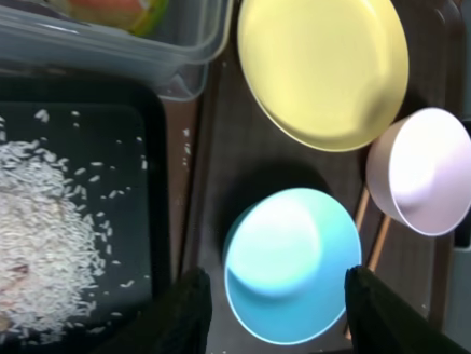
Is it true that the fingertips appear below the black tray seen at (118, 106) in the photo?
yes
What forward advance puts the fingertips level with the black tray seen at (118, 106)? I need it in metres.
0.180
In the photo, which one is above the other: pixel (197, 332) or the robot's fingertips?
the robot's fingertips
